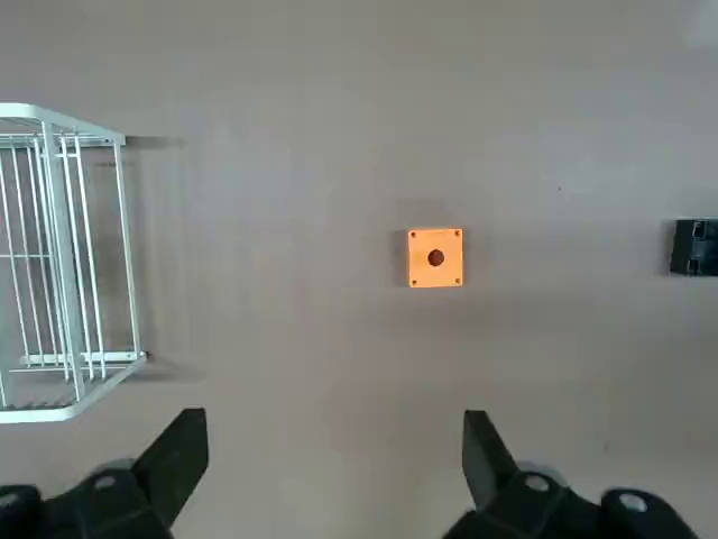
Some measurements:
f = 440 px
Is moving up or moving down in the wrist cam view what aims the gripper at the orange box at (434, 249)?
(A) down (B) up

B

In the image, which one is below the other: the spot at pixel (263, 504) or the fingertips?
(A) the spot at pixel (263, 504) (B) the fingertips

A

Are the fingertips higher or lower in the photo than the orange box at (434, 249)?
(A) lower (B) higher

A

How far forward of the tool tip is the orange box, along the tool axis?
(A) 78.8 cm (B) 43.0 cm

B

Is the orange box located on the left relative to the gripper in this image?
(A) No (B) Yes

A

